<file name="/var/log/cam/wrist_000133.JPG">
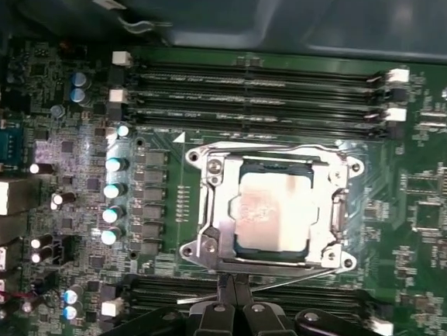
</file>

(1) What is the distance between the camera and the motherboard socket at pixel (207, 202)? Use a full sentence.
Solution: The photo places the motherboard socket at pixel (207, 202) at a depth of 17.7 cm.
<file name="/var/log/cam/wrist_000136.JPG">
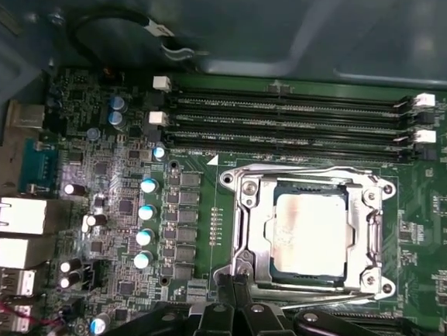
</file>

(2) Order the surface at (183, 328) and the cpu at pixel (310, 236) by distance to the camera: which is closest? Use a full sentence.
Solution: In the comparison between the surface at (183, 328) and the cpu at pixel (310, 236), the closer to the camera is the surface at (183, 328).
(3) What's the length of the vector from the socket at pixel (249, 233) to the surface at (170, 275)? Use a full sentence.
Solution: From the socket at pixel (249, 233) to the surface at (170, 275) it is 5.1 cm.
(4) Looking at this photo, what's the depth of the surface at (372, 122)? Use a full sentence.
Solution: Looking through the camera, the surface at (372, 122) is about 18.6 cm away.
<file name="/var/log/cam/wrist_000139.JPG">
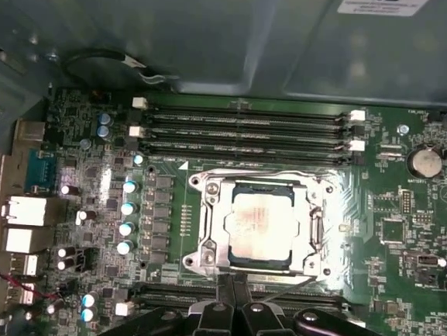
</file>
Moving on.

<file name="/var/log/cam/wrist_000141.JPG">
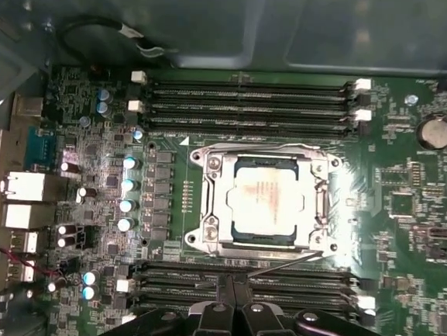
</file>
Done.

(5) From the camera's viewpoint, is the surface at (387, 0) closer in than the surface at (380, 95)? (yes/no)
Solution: Yes
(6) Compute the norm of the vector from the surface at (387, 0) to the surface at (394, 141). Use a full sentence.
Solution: A string stretched from the surface at (387, 0) to the surface at (394, 141) would measure 10.2 cm.
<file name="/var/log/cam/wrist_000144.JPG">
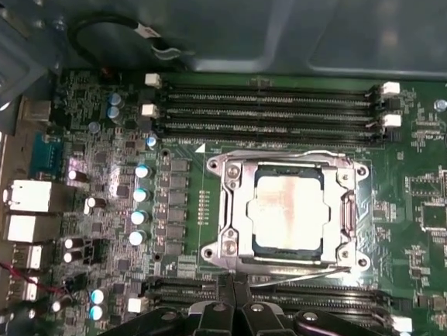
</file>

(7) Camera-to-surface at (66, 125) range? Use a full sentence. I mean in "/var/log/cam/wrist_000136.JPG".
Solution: From the lens, the surface at (66, 125) is about 18.3 cm away.
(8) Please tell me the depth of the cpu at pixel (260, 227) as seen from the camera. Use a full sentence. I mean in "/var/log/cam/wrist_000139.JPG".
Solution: The estimated depth of the cpu at pixel (260, 227) from the camera is 20.8 cm.
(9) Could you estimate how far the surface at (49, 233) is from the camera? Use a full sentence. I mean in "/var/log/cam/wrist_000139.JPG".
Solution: Relative to the camera, the surface at (49, 233) sits at a depth of 20.5 cm.
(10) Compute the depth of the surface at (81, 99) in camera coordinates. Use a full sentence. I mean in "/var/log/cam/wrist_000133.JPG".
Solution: In camera coordinates, the surface at (81, 99) has a depth of 17.0 cm.
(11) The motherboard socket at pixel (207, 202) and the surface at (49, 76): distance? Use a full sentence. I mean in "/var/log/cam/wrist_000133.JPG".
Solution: Measured in 3D, the distance from the motherboard socket at pixel (207, 202) to the surface at (49, 76) is 12.0 cm.
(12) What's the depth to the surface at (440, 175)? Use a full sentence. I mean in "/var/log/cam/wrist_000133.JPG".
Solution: In camera coordinates, the surface at (440, 175) has a depth of 18.4 cm.
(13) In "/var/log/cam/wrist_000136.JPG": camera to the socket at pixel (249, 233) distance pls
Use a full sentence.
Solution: The range from the camera to the socket at pixel (249, 233) is 17.4 cm.
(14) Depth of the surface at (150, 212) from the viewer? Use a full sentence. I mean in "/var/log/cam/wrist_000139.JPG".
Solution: The surface at (150, 212) has a depth from the camera of 21.6 cm.
